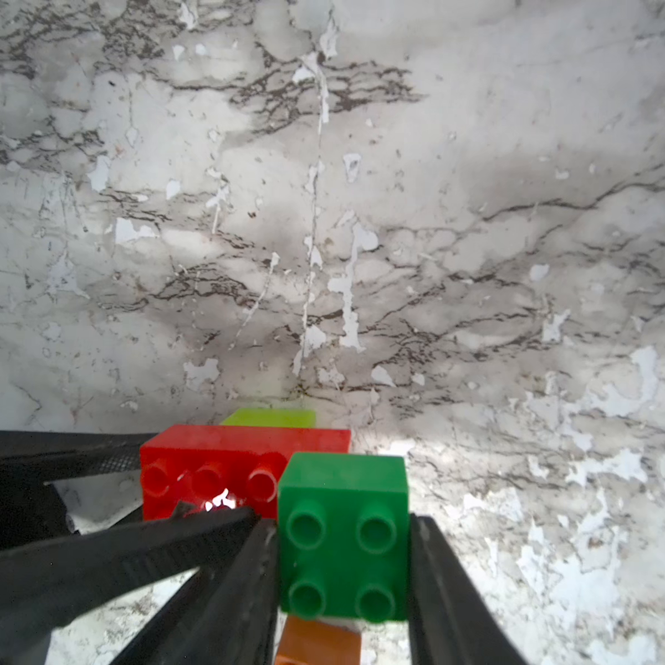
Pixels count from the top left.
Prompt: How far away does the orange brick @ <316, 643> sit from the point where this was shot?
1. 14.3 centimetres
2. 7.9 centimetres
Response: 1

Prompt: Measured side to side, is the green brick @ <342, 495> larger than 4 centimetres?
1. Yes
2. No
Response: 2

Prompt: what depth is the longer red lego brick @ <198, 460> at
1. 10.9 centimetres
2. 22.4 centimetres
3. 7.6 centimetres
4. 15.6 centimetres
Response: 1

